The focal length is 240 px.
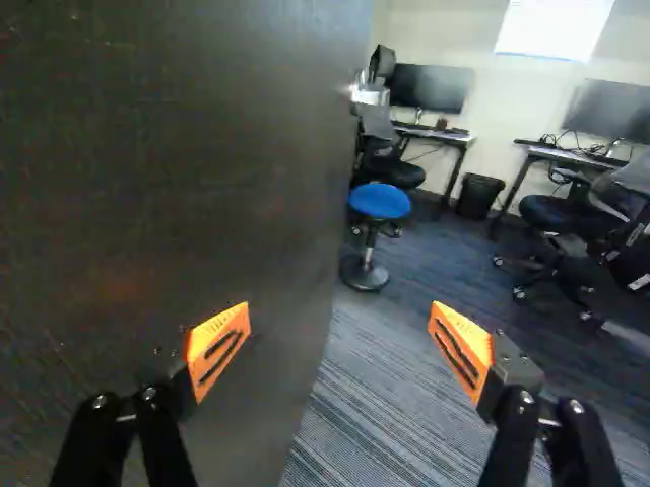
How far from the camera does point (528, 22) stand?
6.047 feet

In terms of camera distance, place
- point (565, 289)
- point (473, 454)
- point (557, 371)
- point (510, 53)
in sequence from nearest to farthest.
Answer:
point (473, 454) < point (557, 371) < point (565, 289) < point (510, 53)

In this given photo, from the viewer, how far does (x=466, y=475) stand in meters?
0.763

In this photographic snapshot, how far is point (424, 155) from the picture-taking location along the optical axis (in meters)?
2.720

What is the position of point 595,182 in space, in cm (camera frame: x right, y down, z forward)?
(158.4, -43.4, 141.5)

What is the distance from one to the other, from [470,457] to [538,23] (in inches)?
116.03

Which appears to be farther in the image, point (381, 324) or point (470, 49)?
point (470, 49)

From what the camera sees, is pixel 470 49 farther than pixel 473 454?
Yes

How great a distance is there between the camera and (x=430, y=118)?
248.8cm

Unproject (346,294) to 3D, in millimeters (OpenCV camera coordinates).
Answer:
(72, 237, 1390)

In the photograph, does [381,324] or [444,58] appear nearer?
[381,324]

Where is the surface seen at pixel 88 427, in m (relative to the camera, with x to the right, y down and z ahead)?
(-0.093, 0.066, 0.088)

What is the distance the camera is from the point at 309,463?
30.00 inches

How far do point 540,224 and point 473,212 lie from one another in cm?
116.5

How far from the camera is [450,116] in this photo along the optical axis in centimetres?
240.5

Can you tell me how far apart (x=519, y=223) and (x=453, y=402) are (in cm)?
223.2

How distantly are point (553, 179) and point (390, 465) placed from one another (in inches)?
96.48

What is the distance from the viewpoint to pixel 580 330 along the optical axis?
4.346ft

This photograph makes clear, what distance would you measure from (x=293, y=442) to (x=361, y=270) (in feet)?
2.961

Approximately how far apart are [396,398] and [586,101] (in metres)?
2.543

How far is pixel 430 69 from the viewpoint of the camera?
7.078 ft

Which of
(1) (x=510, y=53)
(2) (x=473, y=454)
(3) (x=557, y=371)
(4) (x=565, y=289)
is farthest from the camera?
(1) (x=510, y=53)

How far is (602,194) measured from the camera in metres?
1.390
